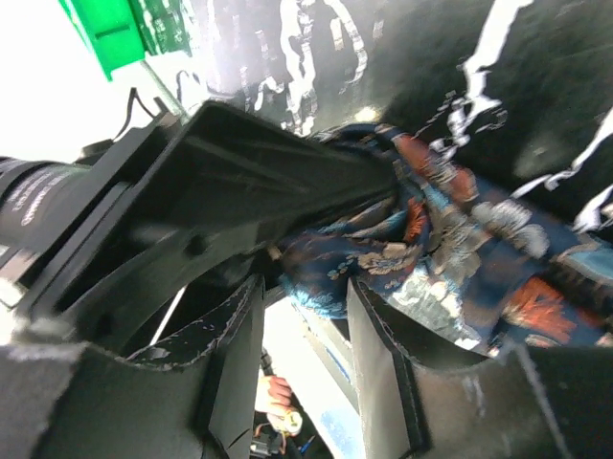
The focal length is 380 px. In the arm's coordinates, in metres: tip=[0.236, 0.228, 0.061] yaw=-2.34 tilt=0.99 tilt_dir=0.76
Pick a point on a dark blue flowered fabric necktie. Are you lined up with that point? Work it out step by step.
Dark blue flowered fabric necktie: at (510, 270)
Going straight down, the gripper lands at: (404, 228)
Gap right in the image: about 0.050 m
Gap up in the image: about 0.035 m, after correcting for the viewing angle (in raw pixels, the point is below the landing spot)
Image right, in the arm's axes = (cos(yaw), sin(yaw)) = (cos(-2.34), sin(-2.34)) = (-0.696, -0.718)
Image up, in the arm's axes = (-sin(yaw), cos(yaw)) = (0.718, -0.696)
Move = gap right * image right + gap up * image up = 0.050 * (-0.696, -0.718) + 0.035 * (0.718, -0.696) = (-0.010, -0.060) m
Target = tip + move = (0.236, 0.228) + (-0.010, -0.060) = (0.226, 0.168) m
Length of the move = sqrt((-0.010)^2 + (-0.060)^2) = 0.061 m
Lined up (within 0.02 m)? 0.061 >= 0.02, so no
